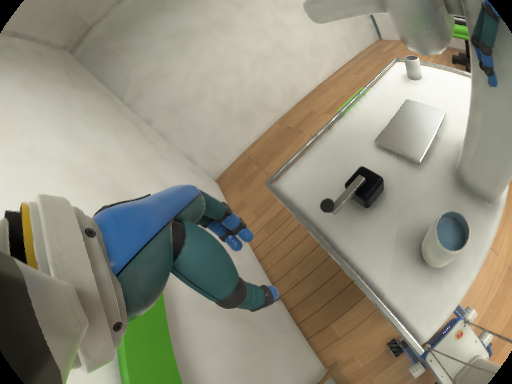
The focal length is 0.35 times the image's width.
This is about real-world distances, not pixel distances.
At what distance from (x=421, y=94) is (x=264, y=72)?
233.3cm

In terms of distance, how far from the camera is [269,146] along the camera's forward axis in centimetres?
238.9

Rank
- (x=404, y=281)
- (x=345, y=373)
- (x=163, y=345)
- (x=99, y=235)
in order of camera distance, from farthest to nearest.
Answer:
(x=345, y=373) → (x=163, y=345) → (x=404, y=281) → (x=99, y=235)

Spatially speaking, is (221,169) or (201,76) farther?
(221,169)

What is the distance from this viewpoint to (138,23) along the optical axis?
117.9cm

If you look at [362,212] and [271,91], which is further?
[271,91]

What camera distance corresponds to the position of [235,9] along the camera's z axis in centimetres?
153.7

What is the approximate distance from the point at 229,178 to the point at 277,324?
6.553 feet

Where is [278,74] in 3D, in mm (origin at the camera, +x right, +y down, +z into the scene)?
(333, -1740, 2288)

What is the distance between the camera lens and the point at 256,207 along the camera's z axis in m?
1.893

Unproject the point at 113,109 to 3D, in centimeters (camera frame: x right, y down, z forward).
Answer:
(-133.9, -77.5, 121.0)

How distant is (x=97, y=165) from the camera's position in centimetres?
63.6

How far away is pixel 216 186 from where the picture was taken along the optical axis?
8.119 feet

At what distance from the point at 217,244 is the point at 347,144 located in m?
0.508

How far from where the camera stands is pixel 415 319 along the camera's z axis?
0.167 meters

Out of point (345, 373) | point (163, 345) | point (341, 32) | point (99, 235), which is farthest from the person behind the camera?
point (341, 32)

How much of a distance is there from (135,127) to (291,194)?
5.590ft

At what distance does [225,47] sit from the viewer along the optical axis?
182.1 centimetres

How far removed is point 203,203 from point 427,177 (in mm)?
450

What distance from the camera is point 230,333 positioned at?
0.568 m

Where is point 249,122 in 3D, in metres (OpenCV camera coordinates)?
(-0.095, -1.016, 2.522)

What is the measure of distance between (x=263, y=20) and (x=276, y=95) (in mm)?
1215

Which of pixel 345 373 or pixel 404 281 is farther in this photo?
pixel 345 373
